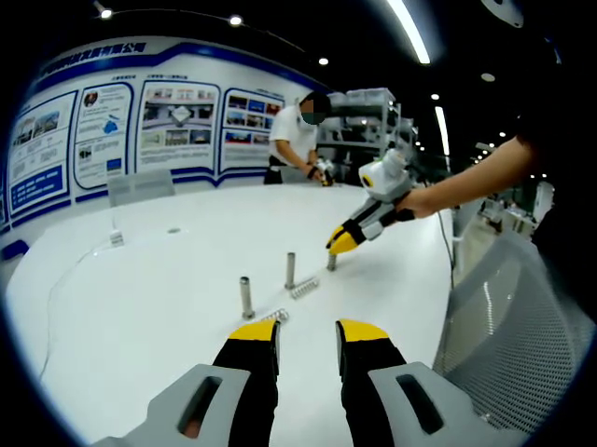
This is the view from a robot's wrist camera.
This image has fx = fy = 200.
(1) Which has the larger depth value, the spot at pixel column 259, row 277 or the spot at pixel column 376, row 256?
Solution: spot at pixel column 376, row 256
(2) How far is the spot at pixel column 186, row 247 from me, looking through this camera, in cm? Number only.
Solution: 38.4
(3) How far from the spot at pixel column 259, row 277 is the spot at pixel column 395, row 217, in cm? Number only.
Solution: 24.5
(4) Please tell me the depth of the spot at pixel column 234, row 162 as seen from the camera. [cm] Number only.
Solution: 226.9
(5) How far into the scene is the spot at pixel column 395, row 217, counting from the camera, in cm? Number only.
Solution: 30.2
